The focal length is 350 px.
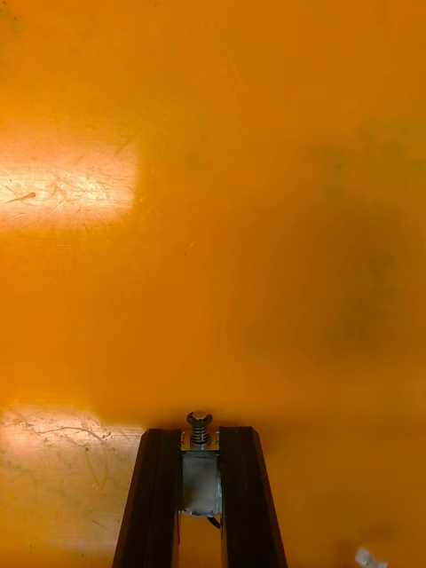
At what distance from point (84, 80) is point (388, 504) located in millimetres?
144

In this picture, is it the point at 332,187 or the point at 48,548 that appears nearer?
the point at 332,187

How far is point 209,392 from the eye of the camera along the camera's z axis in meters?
0.097

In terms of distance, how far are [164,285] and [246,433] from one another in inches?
1.80

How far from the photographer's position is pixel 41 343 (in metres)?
0.095

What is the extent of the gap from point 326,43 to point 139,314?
0.079 meters

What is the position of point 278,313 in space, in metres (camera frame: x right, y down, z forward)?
(0.019, 0.010, 0.092)

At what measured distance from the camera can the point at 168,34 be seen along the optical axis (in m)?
0.079

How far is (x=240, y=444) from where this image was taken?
9.0 cm

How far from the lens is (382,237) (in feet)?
0.288

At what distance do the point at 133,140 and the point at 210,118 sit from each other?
0.019 metres

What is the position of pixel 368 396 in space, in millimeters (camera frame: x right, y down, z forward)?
(46, 34, 97)

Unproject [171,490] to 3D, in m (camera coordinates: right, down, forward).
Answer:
(-0.007, 0.049, 0.078)

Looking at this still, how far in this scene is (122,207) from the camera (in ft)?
0.286

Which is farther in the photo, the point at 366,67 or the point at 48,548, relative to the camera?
the point at 48,548

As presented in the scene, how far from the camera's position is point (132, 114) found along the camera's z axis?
8.3 cm

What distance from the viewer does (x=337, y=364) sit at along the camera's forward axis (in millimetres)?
95

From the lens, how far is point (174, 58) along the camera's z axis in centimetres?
8.0

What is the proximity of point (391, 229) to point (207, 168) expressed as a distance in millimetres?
49

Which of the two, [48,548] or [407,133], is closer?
[407,133]

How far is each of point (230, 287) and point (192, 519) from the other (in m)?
0.074
